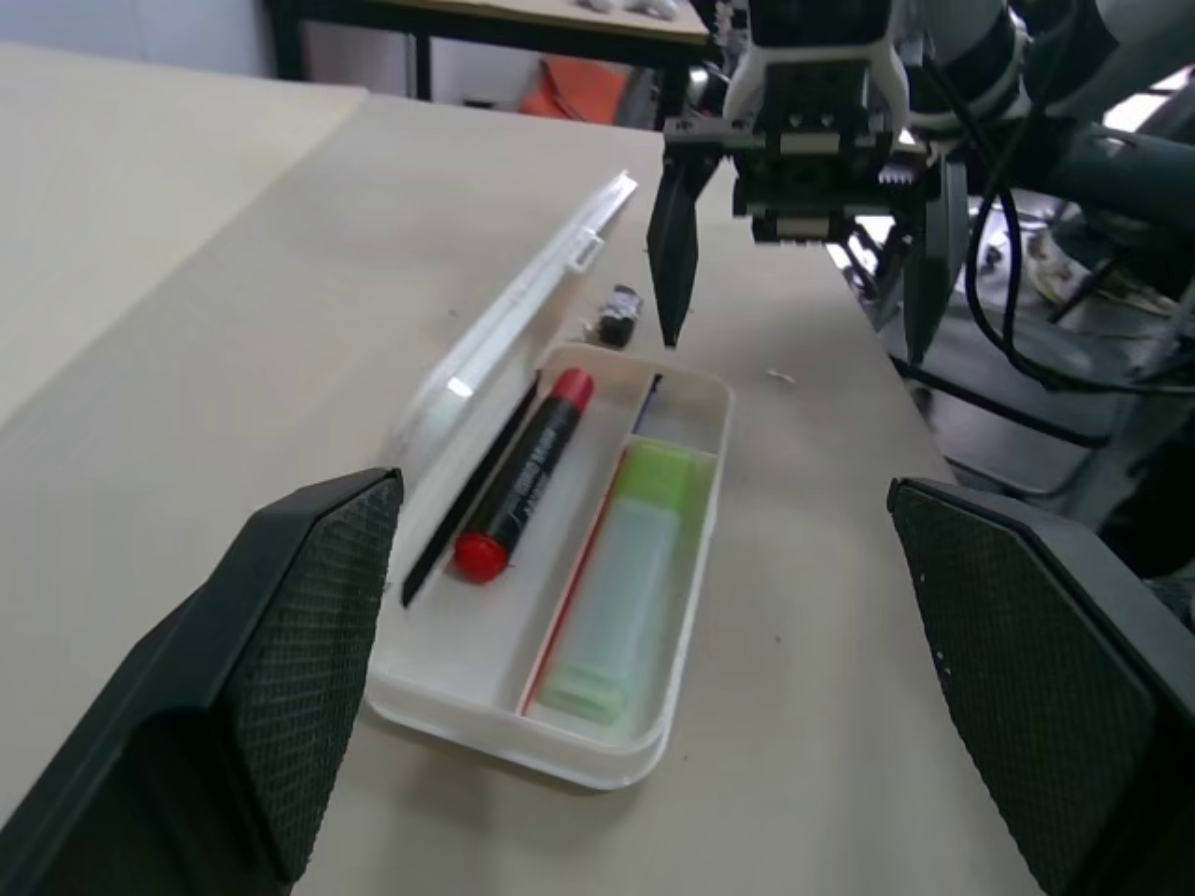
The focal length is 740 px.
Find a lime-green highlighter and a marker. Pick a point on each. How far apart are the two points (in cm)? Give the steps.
Lime-green highlighter: pixel (600, 661), depth ≈ 21.2 cm
Marker: pixel (488, 542), depth ≈ 23.3 cm
Gap across the image ≈ 4.8 cm
Depth gap = 23.3 − 21.2 = 2.1 cm
Straight-line distance = √(gap across the image² + depth gap²) = √(4.8² + 2.1²) = 5.2 cm
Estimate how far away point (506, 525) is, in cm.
24.2
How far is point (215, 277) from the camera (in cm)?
38.7
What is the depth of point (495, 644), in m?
0.21
